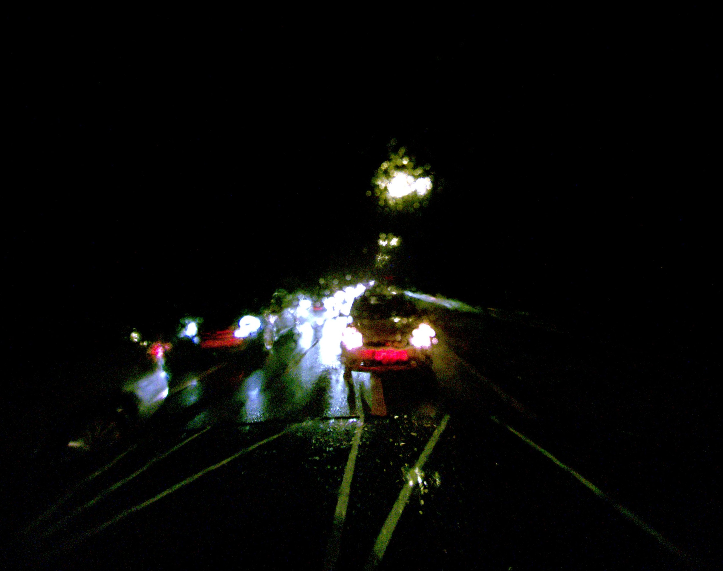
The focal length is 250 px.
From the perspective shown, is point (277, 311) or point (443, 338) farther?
point (443, 338)

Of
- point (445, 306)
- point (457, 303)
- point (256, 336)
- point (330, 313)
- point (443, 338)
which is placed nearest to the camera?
point (256, 336)

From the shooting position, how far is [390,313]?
6.01 meters

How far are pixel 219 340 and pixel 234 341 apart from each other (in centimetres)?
34

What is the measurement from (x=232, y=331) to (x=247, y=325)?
0.33 metres

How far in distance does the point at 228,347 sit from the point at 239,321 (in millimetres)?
613

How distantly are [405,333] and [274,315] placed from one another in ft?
14.0

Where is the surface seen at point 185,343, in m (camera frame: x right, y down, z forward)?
(-3.80, 1.17, 5.43)

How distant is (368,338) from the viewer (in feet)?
13.8

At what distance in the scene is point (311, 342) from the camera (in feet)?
26.0

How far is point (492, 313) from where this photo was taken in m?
7.23

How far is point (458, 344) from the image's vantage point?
6780mm

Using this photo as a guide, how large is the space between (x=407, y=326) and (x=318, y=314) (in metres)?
9.49

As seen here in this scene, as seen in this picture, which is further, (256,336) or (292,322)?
(292,322)

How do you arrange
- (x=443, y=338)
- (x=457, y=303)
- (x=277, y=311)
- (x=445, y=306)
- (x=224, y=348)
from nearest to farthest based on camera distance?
1. (x=224, y=348)
2. (x=277, y=311)
3. (x=443, y=338)
4. (x=457, y=303)
5. (x=445, y=306)

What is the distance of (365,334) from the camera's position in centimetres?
440

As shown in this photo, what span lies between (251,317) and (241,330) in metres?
0.54

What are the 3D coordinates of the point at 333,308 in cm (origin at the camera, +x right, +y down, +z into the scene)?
(-160, 111, 1386)

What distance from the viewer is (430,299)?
1467 cm

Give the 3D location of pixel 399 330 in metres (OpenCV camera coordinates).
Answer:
(0.65, 0.75, 4.50)

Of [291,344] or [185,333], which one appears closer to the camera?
[185,333]

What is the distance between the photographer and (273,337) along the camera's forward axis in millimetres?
6624

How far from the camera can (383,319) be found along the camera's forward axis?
19.3 feet
